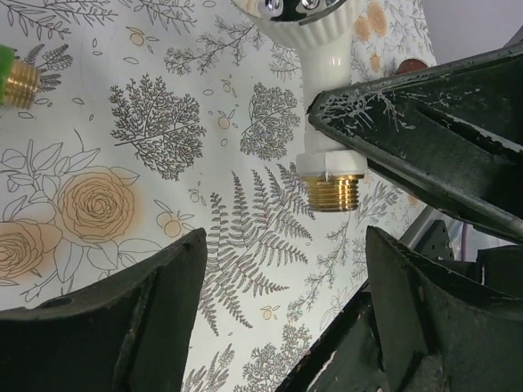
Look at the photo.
please estimate depth for the faucet seen at 307,14
=> 9 cm.
